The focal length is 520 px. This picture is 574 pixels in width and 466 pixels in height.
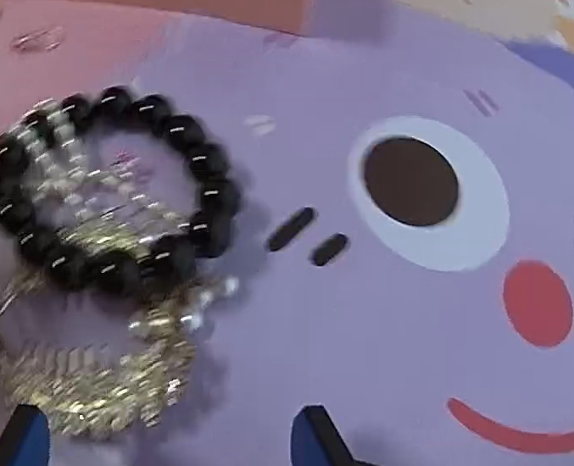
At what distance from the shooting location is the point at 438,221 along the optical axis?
0.609 ft

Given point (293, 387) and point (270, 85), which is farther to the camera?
point (270, 85)

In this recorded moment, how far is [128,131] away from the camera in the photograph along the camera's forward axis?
18.7cm

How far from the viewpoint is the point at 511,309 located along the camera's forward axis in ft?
0.569

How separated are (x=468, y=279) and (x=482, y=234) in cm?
2.0

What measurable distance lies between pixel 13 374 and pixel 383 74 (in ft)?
0.613

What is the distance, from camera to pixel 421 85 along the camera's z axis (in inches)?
8.58

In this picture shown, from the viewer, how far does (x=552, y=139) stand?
216mm

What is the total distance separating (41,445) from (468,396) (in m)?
0.129

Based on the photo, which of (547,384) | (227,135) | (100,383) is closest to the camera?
(100,383)

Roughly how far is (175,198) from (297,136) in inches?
2.08

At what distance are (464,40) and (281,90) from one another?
106mm

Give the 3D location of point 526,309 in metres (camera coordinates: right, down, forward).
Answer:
(0.089, 0.025, 0.175)

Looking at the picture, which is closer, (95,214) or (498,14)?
(95,214)

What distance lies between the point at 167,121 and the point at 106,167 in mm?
28

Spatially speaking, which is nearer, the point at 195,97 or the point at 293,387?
the point at 293,387

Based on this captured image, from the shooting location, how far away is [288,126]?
0.197 m

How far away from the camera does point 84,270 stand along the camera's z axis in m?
0.141

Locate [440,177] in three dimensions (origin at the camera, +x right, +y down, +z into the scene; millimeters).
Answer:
(60, -22, 195)

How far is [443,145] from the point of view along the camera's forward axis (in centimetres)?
20.3

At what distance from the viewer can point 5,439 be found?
88 mm

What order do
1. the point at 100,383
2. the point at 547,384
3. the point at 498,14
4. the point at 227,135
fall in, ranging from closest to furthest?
the point at 100,383 → the point at 547,384 → the point at 227,135 → the point at 498,14

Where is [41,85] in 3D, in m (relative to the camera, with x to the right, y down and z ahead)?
(-0.100, -0.065, 0.195)
